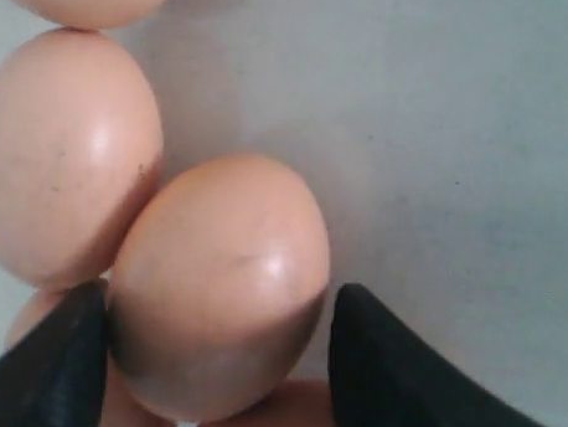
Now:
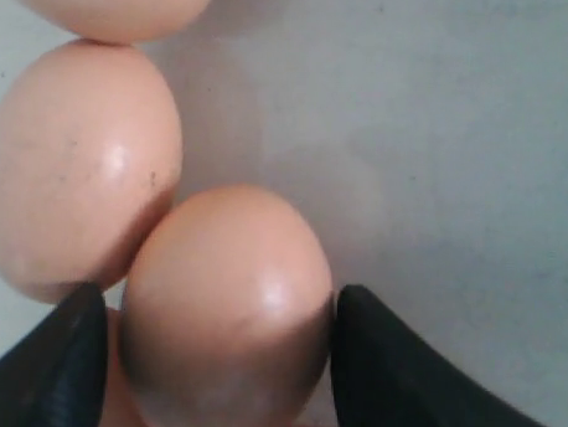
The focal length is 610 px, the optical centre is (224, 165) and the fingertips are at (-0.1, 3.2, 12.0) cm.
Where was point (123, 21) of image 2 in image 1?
[92, 11]
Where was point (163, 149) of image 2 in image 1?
[144, 137]
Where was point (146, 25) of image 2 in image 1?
[114, 14]
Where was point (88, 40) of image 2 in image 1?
[63, 28]
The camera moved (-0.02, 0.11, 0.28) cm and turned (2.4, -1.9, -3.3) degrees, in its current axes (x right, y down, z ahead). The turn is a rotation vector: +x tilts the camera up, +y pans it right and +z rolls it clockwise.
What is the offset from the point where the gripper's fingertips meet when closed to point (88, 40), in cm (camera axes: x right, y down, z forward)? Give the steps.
Same point in image 1: (63, 28)
Lens distortion: small
With the camera's turn undone = (63, 28) rotated by (-2.4, 1.9, 3.3) degrees = (93, 47)
Parallax in y = 47 − 40 = 7 px, too small to triangulate
Depth by eye ≈ 12.2 cm
Right of the camera = (x − centre x) × depth / focal length = (88 − 224) × 12.2 / 610 = -2.7 cm
Down from the camera = (y − centre y) × depth / focal length = (40 − 165) × 12.2 / 610 = -2.5 cm
Offset = (right, down, depth) − fingertips = (-2.7, -2.5, 12.2) − (-0.1, 3.2, 12.0) = (-2.6, -5.7, 0.2) cm
Between the fingers? no
